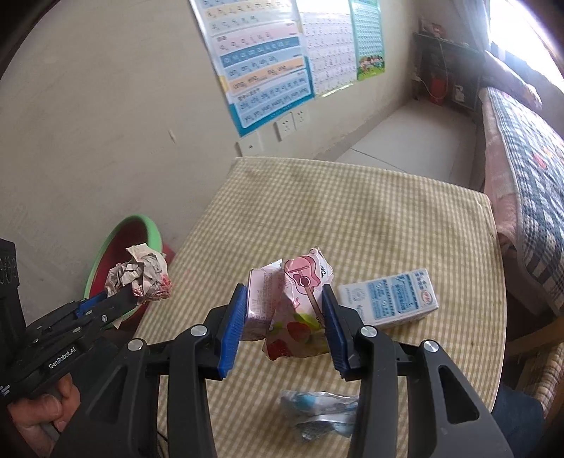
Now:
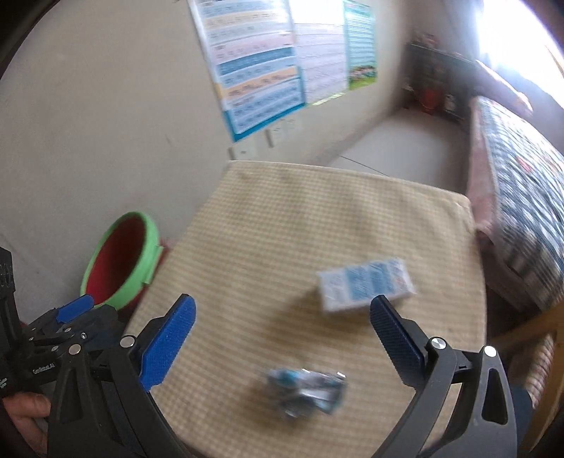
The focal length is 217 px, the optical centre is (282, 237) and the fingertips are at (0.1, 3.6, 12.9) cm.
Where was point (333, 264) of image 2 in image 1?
[352, 273]
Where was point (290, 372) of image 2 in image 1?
[305, 396]
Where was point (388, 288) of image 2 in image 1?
[413, 303]
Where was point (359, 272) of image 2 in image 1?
[382, 285]
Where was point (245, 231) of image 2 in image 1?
[254, 236]
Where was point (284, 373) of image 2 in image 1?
[299, 396]
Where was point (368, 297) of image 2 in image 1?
[392, 315]
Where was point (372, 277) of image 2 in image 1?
[396, 291]
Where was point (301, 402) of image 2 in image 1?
[317, 425]
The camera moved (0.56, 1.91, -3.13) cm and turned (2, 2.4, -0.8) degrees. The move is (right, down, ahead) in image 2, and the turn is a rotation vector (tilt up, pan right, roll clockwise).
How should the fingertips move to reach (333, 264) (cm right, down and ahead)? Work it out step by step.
In image 1: (352, 273)
Lens distortion: too large to triangulate
Depth by eye ≈ 29.9 cm
Right of the camera ≈ 7.3 cm
Down from the camera ≈ 3.8 cm
From the fingertips = (right, down, depth) - fingertips = (7.3, 3.8, 29.9) - (0.1, 3.6, 12.9) = (7.2, 0.2, 17.0) cm
Between the fingers? no
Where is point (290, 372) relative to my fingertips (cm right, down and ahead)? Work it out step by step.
In image 1: (305, 396)
Lens distortion: too large to triangulate
Depth by eye ≈ 19.3 cm
Right of the camera ≈ 0.8 cm
Down from the camera ≈ 14.0 cm
From the fingertips = (right, down, depth) - fingertips = (0.8, 14.0, 19.3) - (0.1, 3.6, 12.9) = (0.7, 10.4, 6.4) cm
Between the fingers? no
